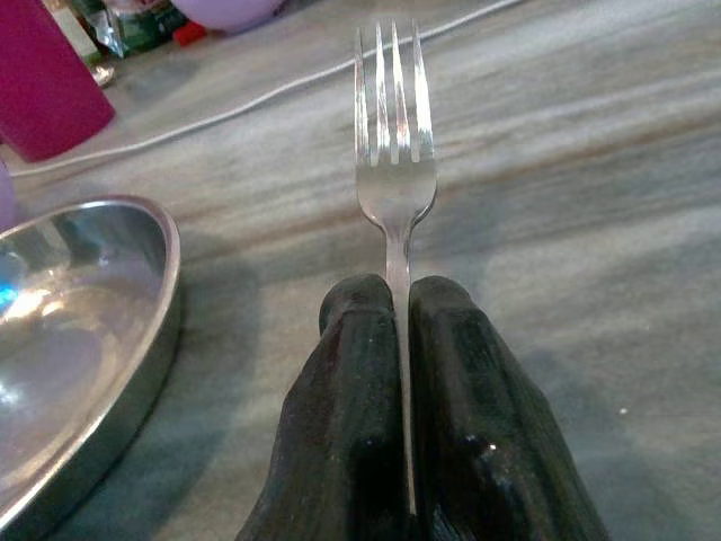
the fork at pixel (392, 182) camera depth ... 6 inches
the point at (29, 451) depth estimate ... 6 inches
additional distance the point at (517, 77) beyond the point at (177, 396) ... 3 inches
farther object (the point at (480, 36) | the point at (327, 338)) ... The point at (480, 36)
